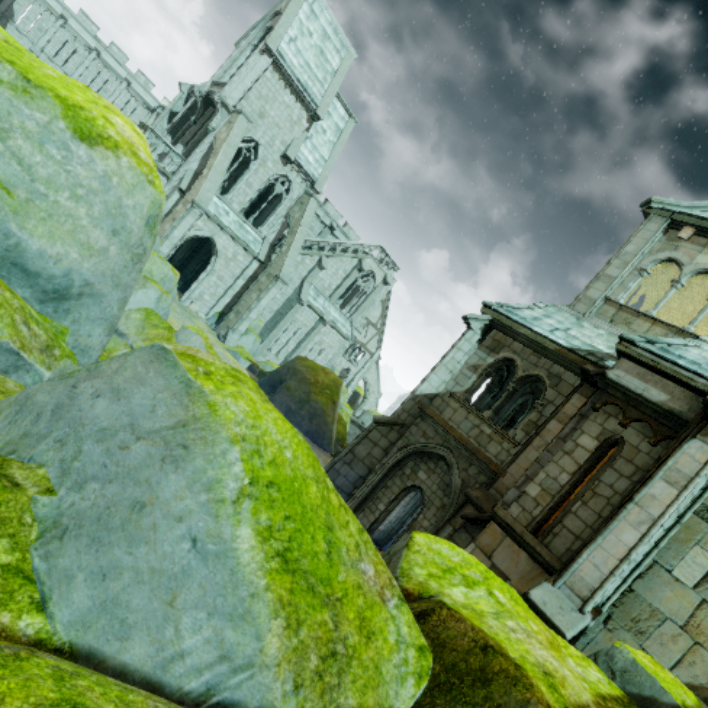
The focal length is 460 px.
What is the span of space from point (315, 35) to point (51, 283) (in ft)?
110

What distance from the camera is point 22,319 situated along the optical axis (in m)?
3.25

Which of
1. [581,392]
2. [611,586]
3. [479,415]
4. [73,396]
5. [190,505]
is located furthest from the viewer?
[479,415]

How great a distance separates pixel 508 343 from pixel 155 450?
503 inches

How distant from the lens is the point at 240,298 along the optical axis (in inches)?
1388

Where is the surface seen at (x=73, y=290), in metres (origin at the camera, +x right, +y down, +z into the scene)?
(-2.43, -0.54, 4.09)

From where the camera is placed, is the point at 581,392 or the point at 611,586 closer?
the point at 611,586

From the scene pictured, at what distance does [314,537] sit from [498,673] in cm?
152

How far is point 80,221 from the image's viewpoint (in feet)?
13.1

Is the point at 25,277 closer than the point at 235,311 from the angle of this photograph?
Yes

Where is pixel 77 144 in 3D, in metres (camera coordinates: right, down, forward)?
(-2.24, -1.69, 3.87)

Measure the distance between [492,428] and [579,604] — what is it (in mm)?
5655

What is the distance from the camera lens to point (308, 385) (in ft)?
87.1

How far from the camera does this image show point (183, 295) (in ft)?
106

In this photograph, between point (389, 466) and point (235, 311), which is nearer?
point (389, 466)

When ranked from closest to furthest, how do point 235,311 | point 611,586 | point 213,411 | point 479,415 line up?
point 213,411
point 611,586
point 479,415
point 235,311

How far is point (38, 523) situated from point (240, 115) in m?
30.7

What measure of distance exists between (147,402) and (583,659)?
4.47 meters

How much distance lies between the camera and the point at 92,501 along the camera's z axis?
1891 millimetres

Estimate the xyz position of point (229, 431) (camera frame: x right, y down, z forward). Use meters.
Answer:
(-0.54, 0.34, 2.02)

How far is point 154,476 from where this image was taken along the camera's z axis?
189cm

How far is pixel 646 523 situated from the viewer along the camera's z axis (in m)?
7.22

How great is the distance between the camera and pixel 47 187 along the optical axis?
3.75m
